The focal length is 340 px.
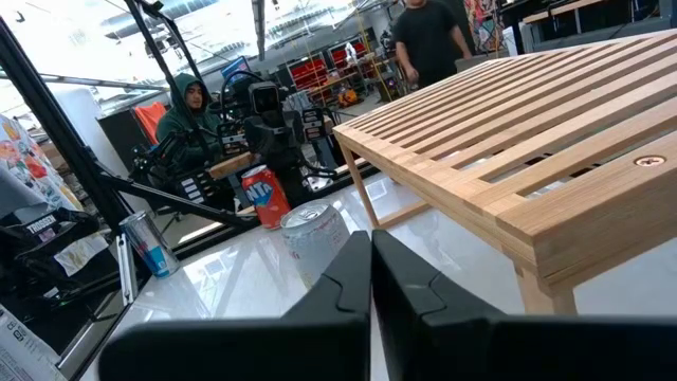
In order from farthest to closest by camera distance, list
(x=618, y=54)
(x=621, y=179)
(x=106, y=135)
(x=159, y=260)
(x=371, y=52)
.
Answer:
1. (x=371, y=52)
2. (x=106, y=135)
3. (x=159, y=260)
4. (x=618, y=54)
5. (x=621, y=179)

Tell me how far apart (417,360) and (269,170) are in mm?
654

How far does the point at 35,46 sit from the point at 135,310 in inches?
181.25

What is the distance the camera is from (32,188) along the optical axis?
2901 millimetres

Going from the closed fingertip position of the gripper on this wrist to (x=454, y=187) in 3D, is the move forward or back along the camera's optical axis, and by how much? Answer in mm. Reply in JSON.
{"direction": "forward", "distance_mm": 57}

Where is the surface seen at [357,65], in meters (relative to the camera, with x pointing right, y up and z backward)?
(0.286, 1.783, -4.882)

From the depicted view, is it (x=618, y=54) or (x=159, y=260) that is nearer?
(x=618, y=54)

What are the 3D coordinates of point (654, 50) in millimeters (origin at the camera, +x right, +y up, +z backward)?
(229, 100, -244)

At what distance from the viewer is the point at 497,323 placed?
0.121ft

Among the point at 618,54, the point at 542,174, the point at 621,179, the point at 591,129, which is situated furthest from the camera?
the point at 618,54

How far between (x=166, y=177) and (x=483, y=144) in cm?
242.6

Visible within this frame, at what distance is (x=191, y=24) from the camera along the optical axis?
4.373 meters

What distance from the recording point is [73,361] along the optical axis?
49.5 cm

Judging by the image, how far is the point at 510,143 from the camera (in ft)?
0.639

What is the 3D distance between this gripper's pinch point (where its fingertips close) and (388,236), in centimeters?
1.3

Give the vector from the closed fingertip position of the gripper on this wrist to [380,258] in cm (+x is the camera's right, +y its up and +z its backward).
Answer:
(0.0, 0.1, 2.4)

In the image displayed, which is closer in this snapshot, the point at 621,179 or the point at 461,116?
the point at 621,179

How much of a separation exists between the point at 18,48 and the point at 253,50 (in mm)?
4358

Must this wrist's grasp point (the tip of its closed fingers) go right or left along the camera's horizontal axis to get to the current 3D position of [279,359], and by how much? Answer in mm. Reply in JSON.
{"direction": "left", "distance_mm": 17}

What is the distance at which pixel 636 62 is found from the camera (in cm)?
23.4

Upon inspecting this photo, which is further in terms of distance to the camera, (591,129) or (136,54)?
(136,54)

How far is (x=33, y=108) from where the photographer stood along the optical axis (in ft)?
2.125

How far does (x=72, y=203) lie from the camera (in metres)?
3.166

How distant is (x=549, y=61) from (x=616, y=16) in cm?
316.8

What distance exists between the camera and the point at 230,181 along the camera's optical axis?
87.27 inches

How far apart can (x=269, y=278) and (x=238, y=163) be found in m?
1.672

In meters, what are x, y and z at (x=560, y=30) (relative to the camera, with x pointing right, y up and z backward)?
(1.917, 1.372, -2.907)
